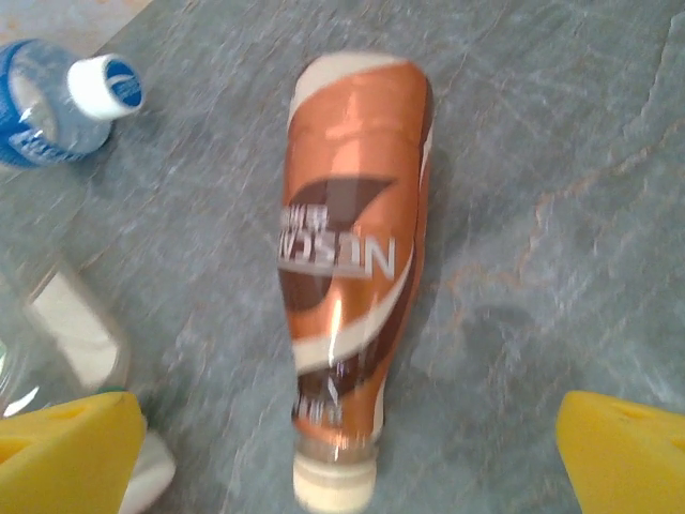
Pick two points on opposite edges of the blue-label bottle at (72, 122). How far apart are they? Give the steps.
Real size ≈ 5.9 cm
Edge pixels: (72, 54), (72, 161)
Apparent size = 161 - 54 = 107 px
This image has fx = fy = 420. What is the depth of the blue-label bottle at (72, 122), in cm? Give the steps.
Distance from the camera = focal length · real size / apparent size = 420 · 5.9 / 107 = 23.2 cm
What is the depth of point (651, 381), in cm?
15.0
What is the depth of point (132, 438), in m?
0.090
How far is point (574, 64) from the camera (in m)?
0.178
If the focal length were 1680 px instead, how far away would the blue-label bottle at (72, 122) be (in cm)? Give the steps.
Distance from the camera = focal length · real size / apparent size = 1680 · 5.9 / 107 = 92.6 cm
